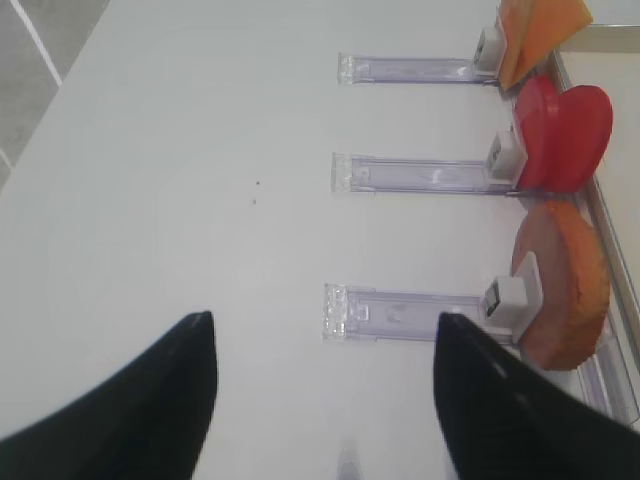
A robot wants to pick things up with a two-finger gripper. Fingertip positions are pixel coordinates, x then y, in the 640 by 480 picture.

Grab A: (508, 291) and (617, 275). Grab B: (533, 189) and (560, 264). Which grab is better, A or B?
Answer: A

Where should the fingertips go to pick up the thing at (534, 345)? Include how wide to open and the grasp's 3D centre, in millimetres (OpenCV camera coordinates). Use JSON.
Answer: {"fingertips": [[513, 240], [613, 313]], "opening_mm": 63, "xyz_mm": [134, 32, 276]}

